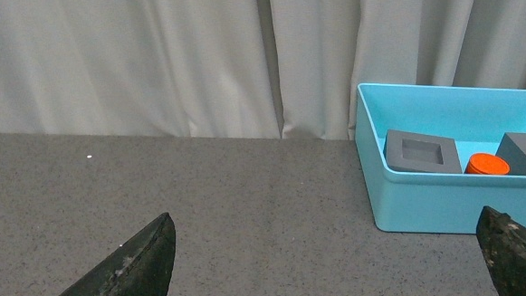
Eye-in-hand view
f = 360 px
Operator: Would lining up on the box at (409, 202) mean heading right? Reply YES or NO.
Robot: YES
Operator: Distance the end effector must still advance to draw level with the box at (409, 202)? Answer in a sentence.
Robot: The fingertips would draw level with the box at (409, 202) after a forward move of 26.1 centimeters.
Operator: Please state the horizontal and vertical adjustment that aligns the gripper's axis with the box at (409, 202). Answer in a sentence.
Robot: To line the gripper up with the box at (409, 202) in its own frame, it should move 13.4 centimeters right and 19.3 centimeters down.
